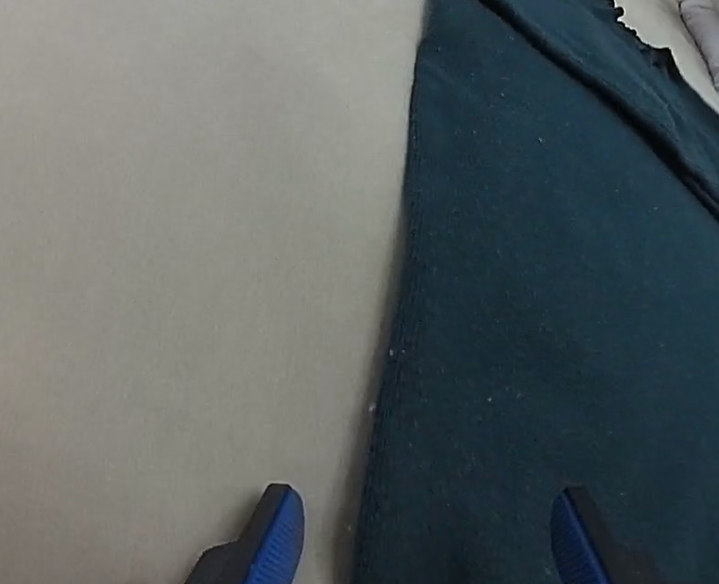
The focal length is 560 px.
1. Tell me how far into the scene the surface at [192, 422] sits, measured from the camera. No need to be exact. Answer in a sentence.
In camera coordinates, the surface at [192, 422] has a depth of 12 cm.
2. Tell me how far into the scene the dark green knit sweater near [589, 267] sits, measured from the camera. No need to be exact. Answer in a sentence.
In camera coordinates, the dark green knit sweater near [589, 267] has a depth of 22 cm.
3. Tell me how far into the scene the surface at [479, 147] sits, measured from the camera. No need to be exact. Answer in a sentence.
In camera coordinates, the surface at [479, 147] has a depth of 22 cm.
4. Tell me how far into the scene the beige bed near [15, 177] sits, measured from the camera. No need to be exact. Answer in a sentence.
In camera coordinates, the beige bed near [15, 177] has a depth of 12 cm.
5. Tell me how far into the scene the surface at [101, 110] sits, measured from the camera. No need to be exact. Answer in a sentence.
In camera coordinates, the surface at [101, 110] has a depth of 14 cm.
